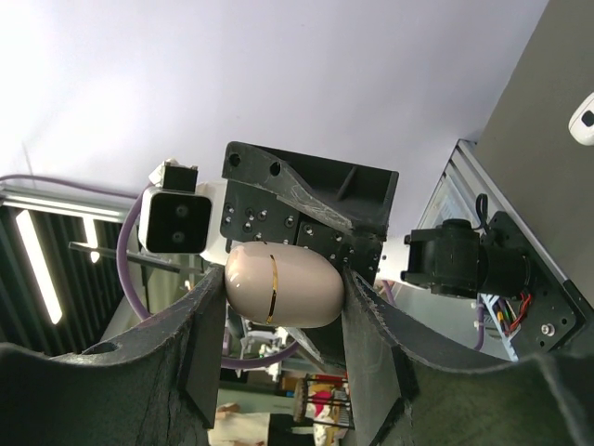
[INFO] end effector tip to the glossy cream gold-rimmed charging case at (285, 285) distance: 20 millimeters
